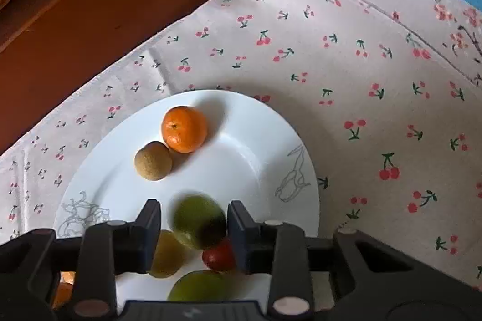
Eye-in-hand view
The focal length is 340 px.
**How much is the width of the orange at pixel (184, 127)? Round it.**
~3 cm.

